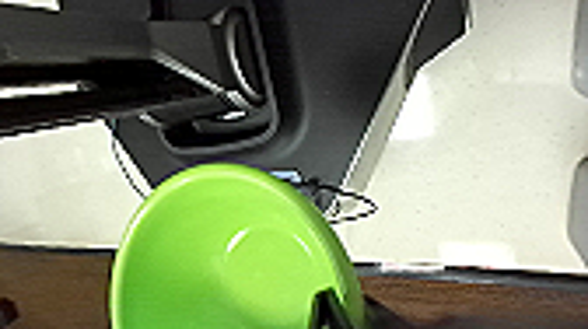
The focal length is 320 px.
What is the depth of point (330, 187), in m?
0.412
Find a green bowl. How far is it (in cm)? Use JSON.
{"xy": [229, 257], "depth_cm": 18.1}
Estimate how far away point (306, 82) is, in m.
0.405
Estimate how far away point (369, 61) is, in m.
0.375
